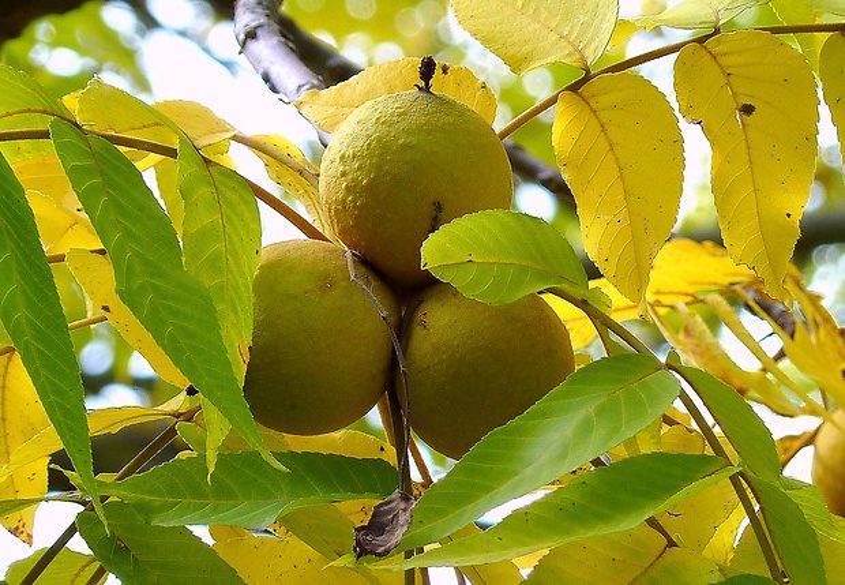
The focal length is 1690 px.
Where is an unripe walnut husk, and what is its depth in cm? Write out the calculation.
Location: (409, 177)
Edges: (337, 235), (483, 119)
Size in the image = √((483 − 337)² + (235 − 119)²) = 186 px
Real size ≈ 5.2 cm
Depth = focal length × real size ÷ size in the image = 1690 × 5.2 ÷ 186 = 47.2 cm
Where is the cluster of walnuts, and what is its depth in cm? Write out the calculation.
Location: (391, 288)
Edges: (416, 89), (419, 435)
Size in the image = √((419 − 416)² + (435 − 89)²) = 346 px
Real size ≈ 9.5 cm
Depth = focal length × real size ÷ size in the image = 1690 × 9.5 ÷ 346 = 46.4 cm
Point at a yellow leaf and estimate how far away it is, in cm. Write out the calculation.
Location: (754, 142)
Edges: (738, 33), (778, 297)
Size in the image = √((778 − 738)² + (297 − 33)²) = 267 px
Real size ≈ 7.8 cm
Depth = focal length × real size ÷ size in the image = 1690 × 7.8 ÷ 267 = 49.4 cm
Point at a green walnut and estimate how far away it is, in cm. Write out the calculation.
Location: (316, 340)
Edges: (315, 434), (318, 242)
Size in the image = √((318 − 315)² + (434 − 242)²) = 192 px
Real size ≈ 5.2 cm
Depth = focal length × real size ÷ size in the image = 1690 × 5.2 ÷ 192 = 45.8 cm
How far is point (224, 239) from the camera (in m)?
0.430
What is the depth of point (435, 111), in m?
0.473
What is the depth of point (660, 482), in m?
0.389
